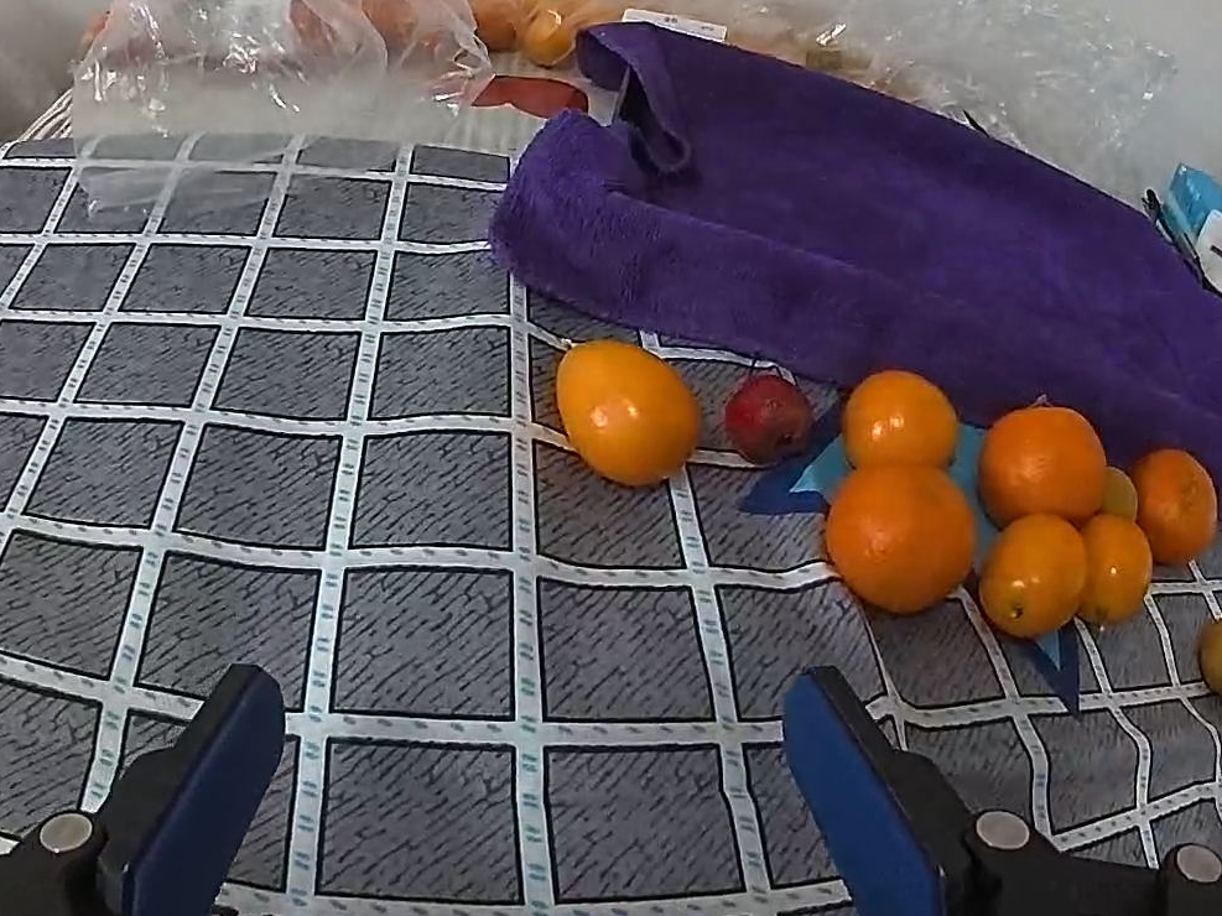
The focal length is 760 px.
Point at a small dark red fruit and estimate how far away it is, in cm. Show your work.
Location: (765, 415)
Opposite edges: (737, 389), (799, 450)
Apparent size = √((799 − 737)² + (450 − 389)²) = 87 px
True size ≈ 2.3 cm
Distance = focal length × true size / apparent size = 760 × 2.3 / 87 = 20.1 cm
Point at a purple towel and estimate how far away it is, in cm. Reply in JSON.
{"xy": [833, 230], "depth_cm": 28.6}
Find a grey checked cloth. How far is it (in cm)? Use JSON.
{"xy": [77, 459], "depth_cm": 17.0}
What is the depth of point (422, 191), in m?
0.26
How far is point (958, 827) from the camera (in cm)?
6.5
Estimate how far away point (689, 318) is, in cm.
22.4
